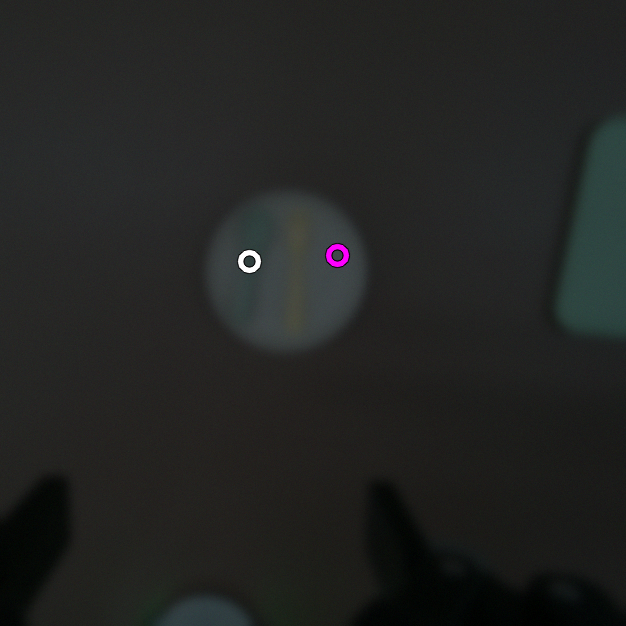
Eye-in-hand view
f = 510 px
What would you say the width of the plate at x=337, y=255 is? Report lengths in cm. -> 20.3
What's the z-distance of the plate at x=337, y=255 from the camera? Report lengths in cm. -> 64.7
